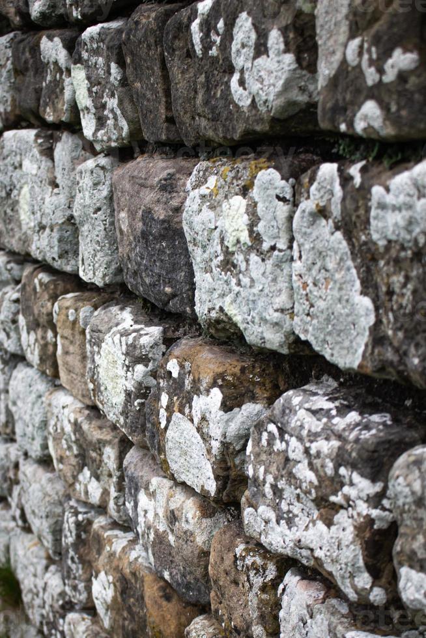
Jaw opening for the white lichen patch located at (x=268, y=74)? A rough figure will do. ~0.1 m.
